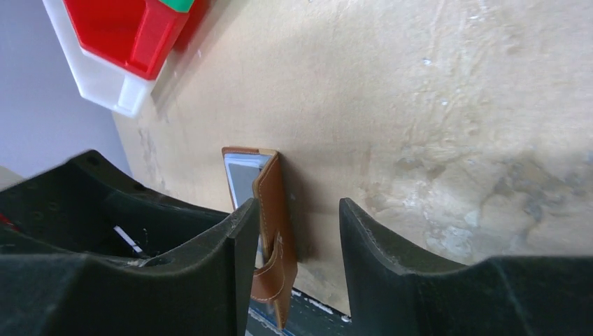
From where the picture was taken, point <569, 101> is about 4 inches away.
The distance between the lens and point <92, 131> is 26 inches.
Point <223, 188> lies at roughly 13 inches from the camera.
